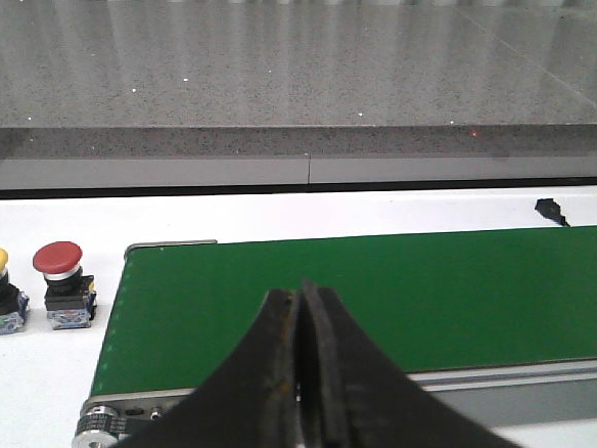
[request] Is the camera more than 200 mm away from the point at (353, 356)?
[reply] no
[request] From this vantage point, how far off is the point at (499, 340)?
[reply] about 369 mm
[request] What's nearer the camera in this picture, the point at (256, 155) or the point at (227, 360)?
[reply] the point at (227, 360)
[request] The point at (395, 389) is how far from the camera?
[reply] about 75 mm
